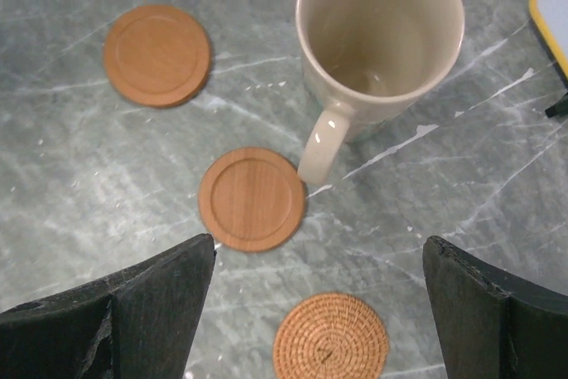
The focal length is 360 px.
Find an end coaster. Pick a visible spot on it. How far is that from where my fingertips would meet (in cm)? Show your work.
Where the fingertips would meet: at (318, 242), depth ≈ 14.9 cm
End coaster: at (156, 46), depth ≈ 30.9 cm
Forward = object depth − fingertip depth = 30.9 − 14.9 = 16.0 cm
Right of the fingertips ≈ -14.7 cm
Down from the fingertips ≈ -15.0 cm
Distance = √(forward² + right² + down²) = √(16.0² + (-14.7)² + (-15.0)²) = 26.4 cm
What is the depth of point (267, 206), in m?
0.308
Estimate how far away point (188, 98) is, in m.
0.311
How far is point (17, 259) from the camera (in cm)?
29.4
